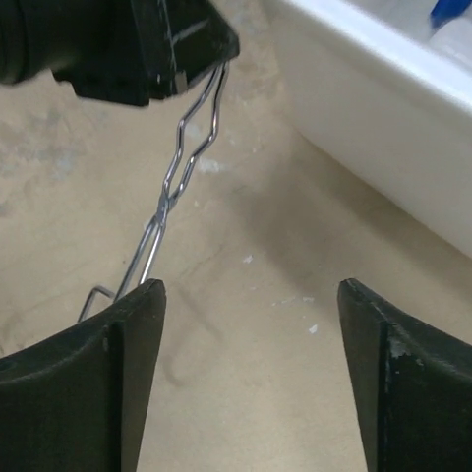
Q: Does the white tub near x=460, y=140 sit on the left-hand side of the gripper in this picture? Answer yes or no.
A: no
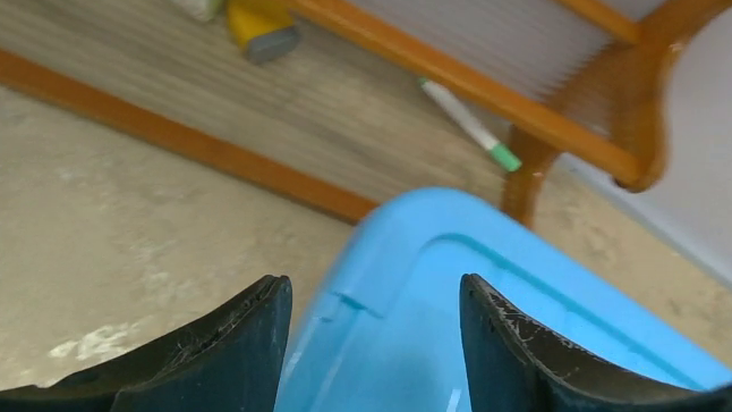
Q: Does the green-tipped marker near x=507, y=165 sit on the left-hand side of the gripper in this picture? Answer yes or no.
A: no
